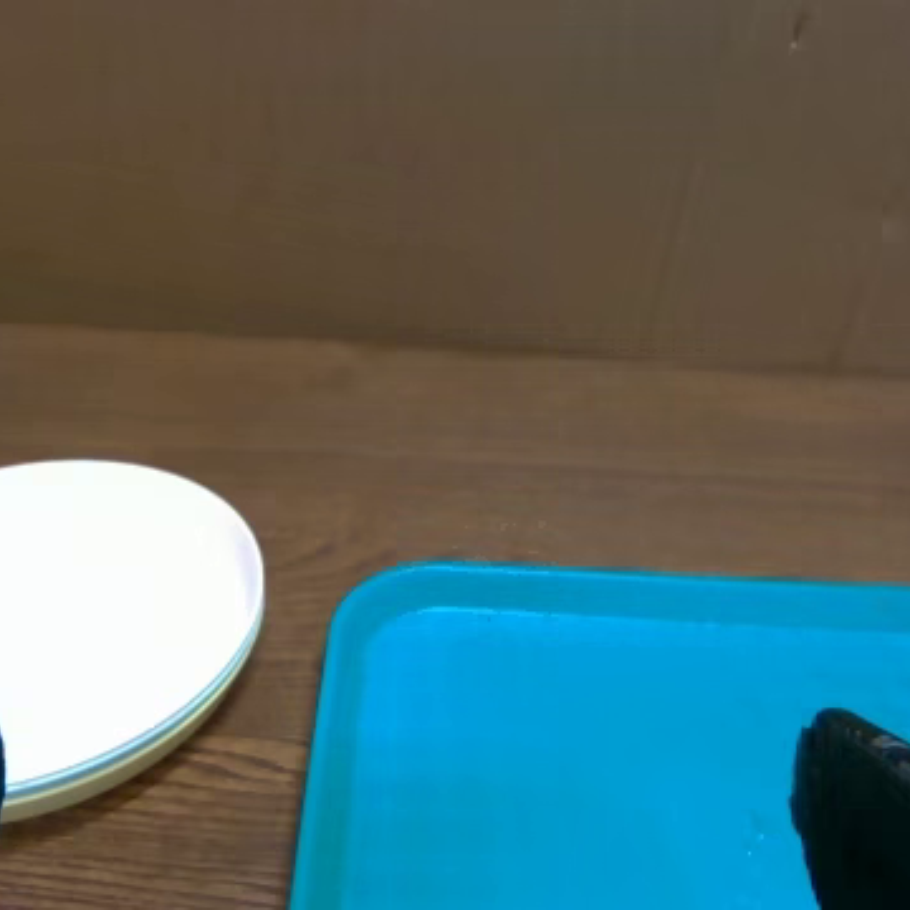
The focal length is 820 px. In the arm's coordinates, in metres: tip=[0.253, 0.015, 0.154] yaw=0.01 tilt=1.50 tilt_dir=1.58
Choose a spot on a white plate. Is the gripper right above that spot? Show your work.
White plate: at (46, 590)
Spot straight below the gripper: below the image
Gap right in the image: about -0.143 m
Gap up in the image: about 0.211 m
Image right, in the arm's axes = (cos(yaw), sin(yaw)) = (cos(0.01), sin(0.01)) = (1.000, 0.010)
Image up, in the arm's axes = (-sin(yaw), cos(yaw)) = (-0.010, 1.000)
Move = gap right * image right + gap up * image up = -0.143 * (1.000, 0.010) + 0.211 * (-0.010, 1.000) = (-0.145, 0.210) m
Target = tip + move = (0.253, 0.015) + (-0.145, 0.210) = (0.108, 0.225) m
Distance to move = sqrt((-0.145)^2 + 0.210^2) = 0.255 m
Lined up (within 0.02 m)? 0.255 >= 0.02, so no
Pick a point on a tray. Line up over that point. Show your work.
Tray: at (567, 709)
Spot straight below the gripper: below the image
Gap right in the image: about 0.075 m
Gap up in the image: about 0.159 m
Image right, in the arm's axes = (cos(yaw), sin(yaw)) = (cos(0.01), sin(0.01)) = (1.000, 0.010)
Image up, in the arm's axes = (-sin(yaw), cos(yaw)) = (-0.010, 1.000)
Move = gap right * image right + gap up * image up = 0.075 * (1.000, 0.010) + 0.159 * (-0.010, 1.000) = (0.073, 0.160) m
Target = tip + move = (0.253, 0.015) + (0.073, 0.160) = (0.326, 0.175) m
Distance to move = sqrt(0.073^2 + 0.160^2) = 0.176 m
Lined up before the move (within 0.02 m)? 0.176 >= 0.02, so no
